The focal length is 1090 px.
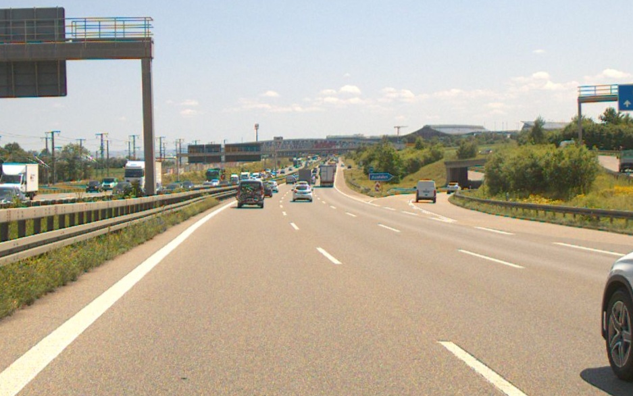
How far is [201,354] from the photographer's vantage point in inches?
404

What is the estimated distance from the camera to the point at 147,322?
1243cm

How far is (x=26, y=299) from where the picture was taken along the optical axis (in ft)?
44.1

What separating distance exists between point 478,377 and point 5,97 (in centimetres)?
4884

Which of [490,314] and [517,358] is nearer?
[517,358]

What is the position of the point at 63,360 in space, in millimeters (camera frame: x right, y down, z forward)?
(-2276, 1392, 9707)

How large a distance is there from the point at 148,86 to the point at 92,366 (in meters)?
44.9

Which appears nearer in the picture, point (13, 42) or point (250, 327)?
point (250, 327)

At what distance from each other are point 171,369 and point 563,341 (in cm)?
440

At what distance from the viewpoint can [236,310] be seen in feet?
46.1

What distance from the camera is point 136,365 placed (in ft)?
31.0

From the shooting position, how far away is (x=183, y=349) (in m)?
10.5

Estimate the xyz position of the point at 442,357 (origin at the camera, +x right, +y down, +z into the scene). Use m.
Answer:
(1.17, 1.42, 10.26)

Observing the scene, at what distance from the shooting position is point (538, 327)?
1265 cm

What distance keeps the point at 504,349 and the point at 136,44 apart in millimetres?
44548

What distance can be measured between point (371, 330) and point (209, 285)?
5817 millimetres

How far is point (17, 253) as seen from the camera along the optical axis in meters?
15.6

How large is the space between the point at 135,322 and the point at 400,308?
378 cm

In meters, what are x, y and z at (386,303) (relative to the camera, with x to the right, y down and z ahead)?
(0.95, 1.38, 14.98)

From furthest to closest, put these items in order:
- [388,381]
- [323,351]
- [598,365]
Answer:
[323,351]
[598,365]
[388,381]

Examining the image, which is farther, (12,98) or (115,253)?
(12,98)

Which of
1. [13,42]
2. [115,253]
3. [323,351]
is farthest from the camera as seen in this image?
[13,42]

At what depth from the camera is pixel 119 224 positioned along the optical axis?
92.5ft
